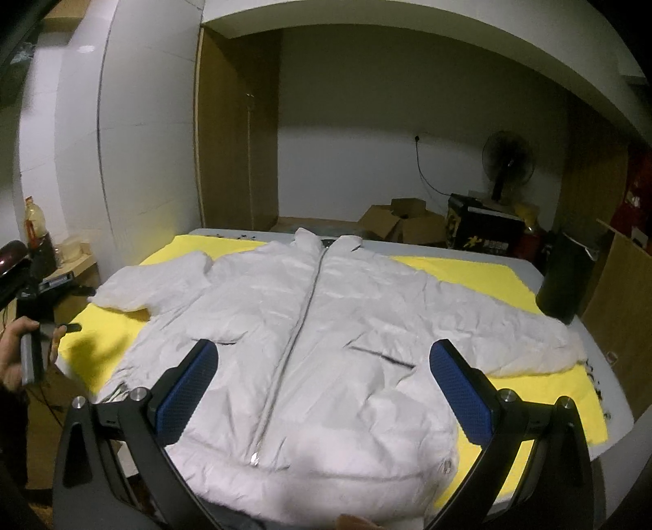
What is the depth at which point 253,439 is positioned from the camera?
240 mm

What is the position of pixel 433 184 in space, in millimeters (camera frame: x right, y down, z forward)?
(859, -698, 1771)

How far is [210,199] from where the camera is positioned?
109.5 cm

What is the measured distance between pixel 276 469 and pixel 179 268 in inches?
21.79

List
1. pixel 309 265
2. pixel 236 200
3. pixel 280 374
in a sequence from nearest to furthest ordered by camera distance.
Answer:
pixel 280 374 → pixel 309 265 → pixel 236 200

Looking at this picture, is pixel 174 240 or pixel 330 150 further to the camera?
pixel 330 150

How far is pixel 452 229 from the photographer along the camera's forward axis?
1618 mm

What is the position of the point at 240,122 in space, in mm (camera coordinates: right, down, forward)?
(-496, -871, 1206)

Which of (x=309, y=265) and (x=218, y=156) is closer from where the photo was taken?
(x=309, y=265)

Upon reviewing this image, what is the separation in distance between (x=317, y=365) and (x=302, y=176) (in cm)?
186.3

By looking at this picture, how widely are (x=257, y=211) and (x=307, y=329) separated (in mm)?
1434

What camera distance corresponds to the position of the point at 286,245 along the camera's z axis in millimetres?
703

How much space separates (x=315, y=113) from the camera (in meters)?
1.67

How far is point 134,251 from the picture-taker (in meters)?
0.67

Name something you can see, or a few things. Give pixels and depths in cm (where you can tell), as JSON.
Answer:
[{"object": "cluttered shelf", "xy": [49, 261]}, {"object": "black cylinder", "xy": [564, 281]}, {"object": "white pillar", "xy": [135, 162], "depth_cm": 59.2}, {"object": "white puffer jacket", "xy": [326, 347], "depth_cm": 36.0}, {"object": "fan", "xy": [507, 162], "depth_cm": 129.1}, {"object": "yellow sheet", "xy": [529, 391]}]

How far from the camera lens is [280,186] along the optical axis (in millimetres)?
2024

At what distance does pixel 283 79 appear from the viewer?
1.55m

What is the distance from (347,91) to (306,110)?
1.172 ft
